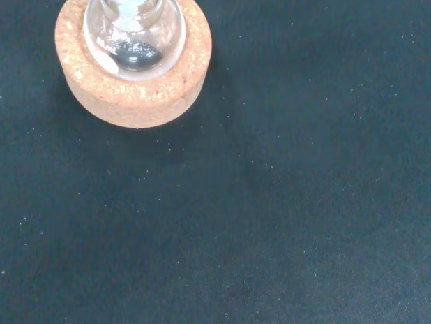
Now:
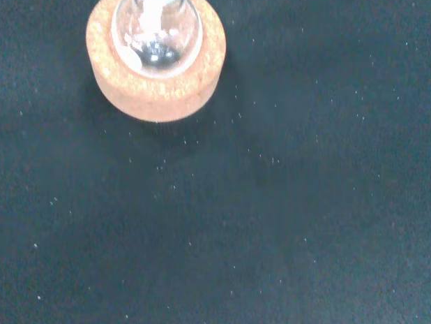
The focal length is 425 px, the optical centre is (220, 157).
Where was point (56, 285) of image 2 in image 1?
[28, 315]
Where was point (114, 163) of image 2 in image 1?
[90, 176]
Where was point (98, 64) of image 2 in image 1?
[69, 66]
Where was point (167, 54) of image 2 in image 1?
[147, 55]
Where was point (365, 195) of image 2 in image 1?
[366, 200]
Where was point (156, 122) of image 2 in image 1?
[137, 128]
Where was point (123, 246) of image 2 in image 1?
[104, 268]
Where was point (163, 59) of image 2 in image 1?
[143, 60]
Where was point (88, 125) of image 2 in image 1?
[60, 134]
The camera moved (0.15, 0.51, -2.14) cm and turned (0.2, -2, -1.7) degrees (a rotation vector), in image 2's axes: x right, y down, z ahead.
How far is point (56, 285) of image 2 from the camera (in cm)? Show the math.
In image 1: (28, 315)
Lens distortion: small
Corrected for the turn = (28, 315) rotated by (-0.2, 2, 1.7) degrees = (41, 309)
Parallax in y = 309 - 285 = 24 px
Pixels from centre = 309 - 157 = 152 px
Depth = (focal length · move down - pixels from centre · move ahead) / parallax = (425 · 0.51 - 152 · (-2.14)) / 24 = (216.75 - (-325.28)) / 24 = 542.03 / 24 = 22.6 cm
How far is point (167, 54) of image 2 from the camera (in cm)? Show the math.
In image 1: (147, 55)
Lens distortion: small
Corrected for the turn = (147, 55) rotated by (-0.2, 2, 1.7) degrees = (165, 55)
Parallax in x = 165 - 167 = -2 px, too small to triangulate
Depth by eye ≈ 23.0 cm
